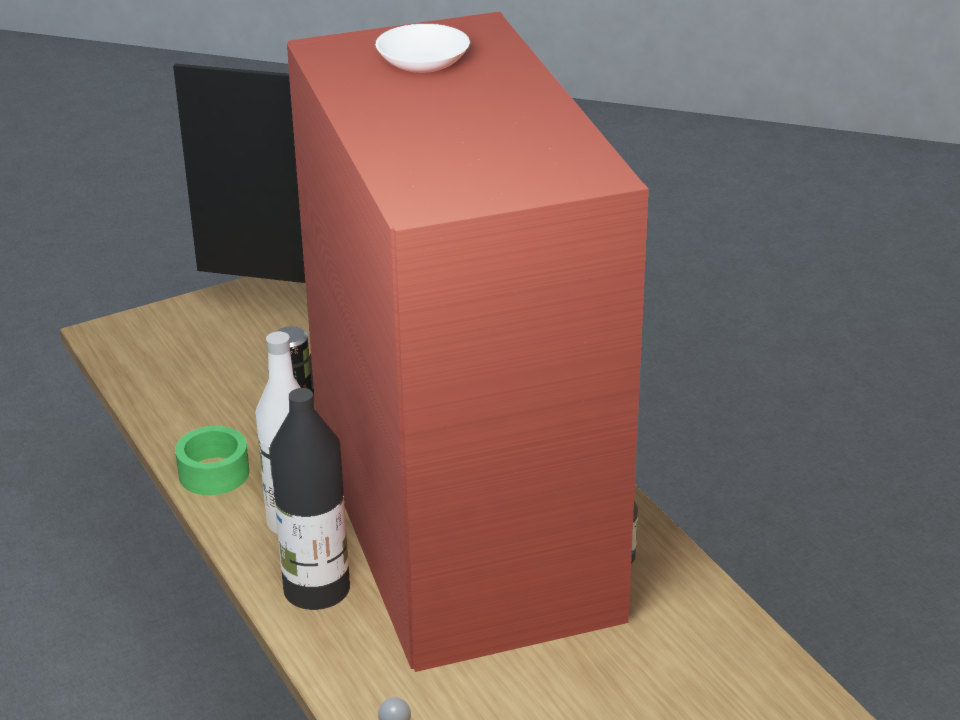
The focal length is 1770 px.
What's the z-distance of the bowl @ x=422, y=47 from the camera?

223 centimeters.

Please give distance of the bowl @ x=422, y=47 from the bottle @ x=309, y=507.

Roughly 59 centimeters in a straight line.

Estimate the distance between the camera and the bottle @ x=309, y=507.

221 centimeters, roughly.

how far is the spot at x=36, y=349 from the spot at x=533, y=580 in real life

I get 252 centimeters.

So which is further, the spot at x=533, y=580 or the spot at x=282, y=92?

The spot at x=282, y=92 is further.

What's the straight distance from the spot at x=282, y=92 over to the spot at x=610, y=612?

About 87 centimeters.

